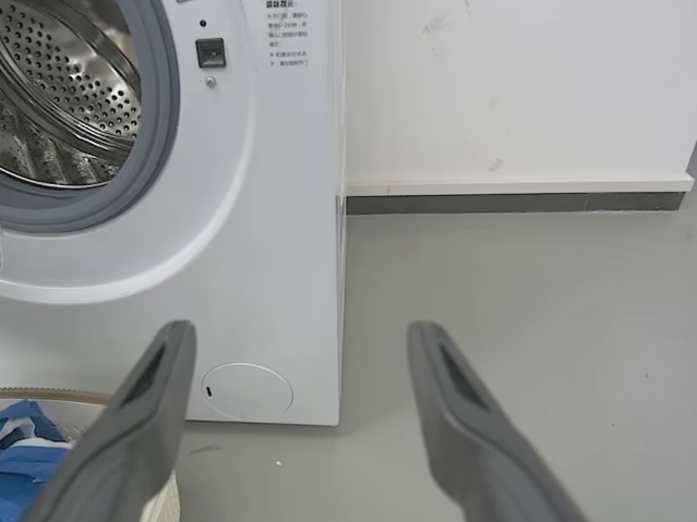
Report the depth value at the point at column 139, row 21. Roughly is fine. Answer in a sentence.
The point at column 139, row 21 is at a depth of 42 centimeters.
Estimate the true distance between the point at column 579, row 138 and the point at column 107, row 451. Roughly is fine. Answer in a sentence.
The distance from the point at column 579, row 138 to the point at column 107, row 451 is 115 centimeters.
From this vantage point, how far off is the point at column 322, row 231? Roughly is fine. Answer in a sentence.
The depth of the point at column 322, row 231 is 51 centimeters.
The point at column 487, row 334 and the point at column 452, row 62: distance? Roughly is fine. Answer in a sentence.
The distance separating the point at column 487, row 334 and the point at column 452, row 62 is roughly 49 centimeters.
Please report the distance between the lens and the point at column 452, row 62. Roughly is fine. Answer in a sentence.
The point at column 452, row 62 lies at roughly 101 centimeters from the camera.
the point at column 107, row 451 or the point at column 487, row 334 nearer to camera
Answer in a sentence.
Checking the point at column 107, row 451 against the point at column 487, row 334, the one with less depth is the point at column 107, row 451.
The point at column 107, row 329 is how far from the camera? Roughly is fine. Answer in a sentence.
In this image, the depth of the point at column 107, row 329 is roughly 58 centimeters.
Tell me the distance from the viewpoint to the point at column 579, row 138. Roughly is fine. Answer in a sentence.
The estimated depth of the point at column 579, row 138 from the camera is 109 centimeters.
